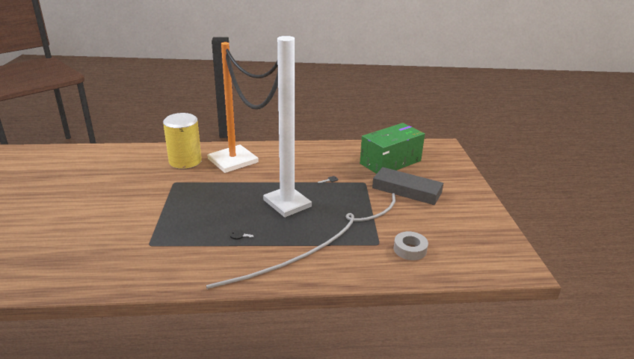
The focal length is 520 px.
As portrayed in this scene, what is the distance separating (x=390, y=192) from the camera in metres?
1.099

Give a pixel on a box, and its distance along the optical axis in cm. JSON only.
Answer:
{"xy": [392, 148], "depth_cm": 114.3}

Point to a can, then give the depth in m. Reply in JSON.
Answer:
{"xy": [182, 140], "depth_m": 1.130}

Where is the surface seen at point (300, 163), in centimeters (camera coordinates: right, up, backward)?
(-3.9, 3.8, -120.7)

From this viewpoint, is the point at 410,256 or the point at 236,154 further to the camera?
the point at 236,154

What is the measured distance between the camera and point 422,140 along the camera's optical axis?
1.198m

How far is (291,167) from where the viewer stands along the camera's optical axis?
39.32 inches

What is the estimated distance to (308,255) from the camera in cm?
91.0

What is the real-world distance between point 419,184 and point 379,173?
0.297 ft

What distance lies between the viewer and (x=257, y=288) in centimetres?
83.9

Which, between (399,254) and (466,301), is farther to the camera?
(399,254)

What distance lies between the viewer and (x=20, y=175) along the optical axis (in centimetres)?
113.1

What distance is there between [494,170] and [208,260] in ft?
6.919

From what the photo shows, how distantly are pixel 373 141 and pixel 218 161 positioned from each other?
0.353 metres

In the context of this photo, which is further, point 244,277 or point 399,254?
point 399,254

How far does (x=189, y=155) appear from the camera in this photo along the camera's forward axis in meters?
1.153

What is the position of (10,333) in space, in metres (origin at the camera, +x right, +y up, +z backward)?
(-0.993, -0.499, -1.666)

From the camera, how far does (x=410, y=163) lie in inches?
47.50

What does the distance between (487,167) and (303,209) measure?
6.273ft
